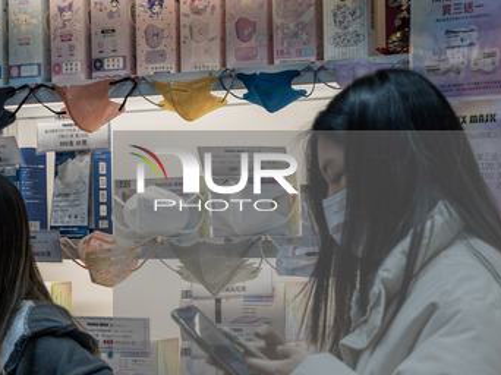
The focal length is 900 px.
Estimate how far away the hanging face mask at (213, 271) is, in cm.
282.4
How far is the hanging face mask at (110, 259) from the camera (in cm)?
307.9
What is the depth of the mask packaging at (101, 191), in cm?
311.9
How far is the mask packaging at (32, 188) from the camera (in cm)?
324.0
